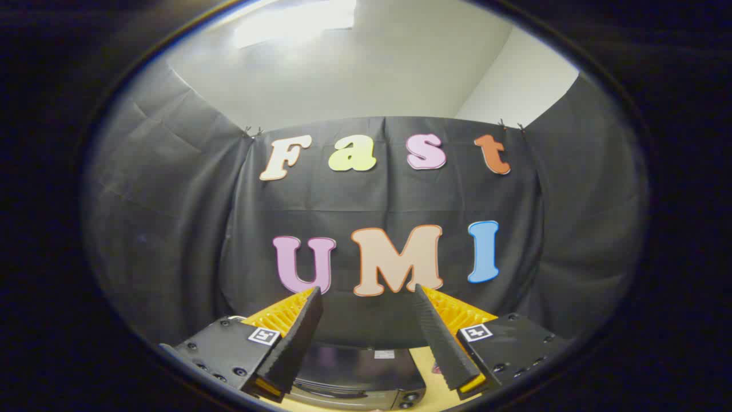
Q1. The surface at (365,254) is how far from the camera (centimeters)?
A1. About 67.4 centimeters

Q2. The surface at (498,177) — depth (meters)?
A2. About 0.731 meters

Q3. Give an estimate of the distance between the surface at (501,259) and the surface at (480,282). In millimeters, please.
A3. About 152 millimeters

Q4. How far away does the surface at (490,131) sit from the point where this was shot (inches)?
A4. About 32.6 inches

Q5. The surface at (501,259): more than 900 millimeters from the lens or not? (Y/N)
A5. N

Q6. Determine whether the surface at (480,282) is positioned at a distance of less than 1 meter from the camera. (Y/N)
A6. Y

